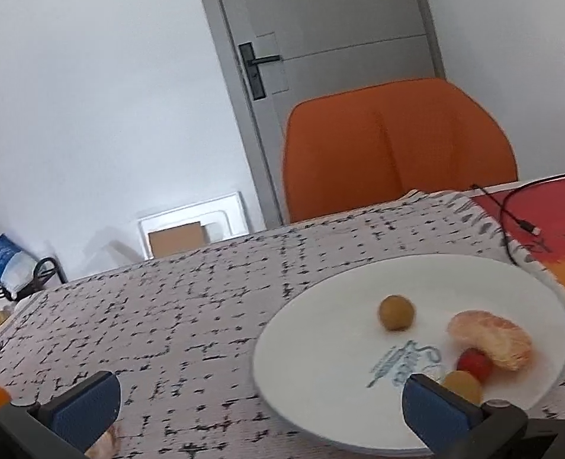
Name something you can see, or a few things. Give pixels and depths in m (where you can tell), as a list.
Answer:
- cable (529, 227)
- yellow-green fruit (396, 313): 0.315 m
- yellow fruit (463, 384)
- plate (324, 353): 0.307 m
- peeled segment (491, 340): 0.243 m

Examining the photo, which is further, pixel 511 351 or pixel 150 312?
pixel 150 312

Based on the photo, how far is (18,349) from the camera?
18.02 inches

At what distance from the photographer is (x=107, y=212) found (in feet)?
6.128

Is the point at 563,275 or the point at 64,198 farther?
the point at 64,198

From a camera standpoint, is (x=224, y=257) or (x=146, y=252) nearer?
(x=224, y=257)

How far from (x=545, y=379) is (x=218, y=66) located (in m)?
1.711

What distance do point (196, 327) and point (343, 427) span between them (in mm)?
206

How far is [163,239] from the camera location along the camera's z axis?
1.856 meters

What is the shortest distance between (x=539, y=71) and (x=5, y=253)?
2197 mm

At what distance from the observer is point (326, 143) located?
32.92 inches

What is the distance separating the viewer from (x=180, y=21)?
162.5cm

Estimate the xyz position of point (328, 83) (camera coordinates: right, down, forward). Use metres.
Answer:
(0.187, -0.591, 1.714)

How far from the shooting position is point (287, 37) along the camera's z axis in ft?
5.438

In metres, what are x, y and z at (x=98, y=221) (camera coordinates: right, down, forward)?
(-0.826, -0.049, 1.880)

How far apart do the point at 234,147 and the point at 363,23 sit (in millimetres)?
740

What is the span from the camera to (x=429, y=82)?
0.882m

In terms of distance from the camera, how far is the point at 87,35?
5.331ft
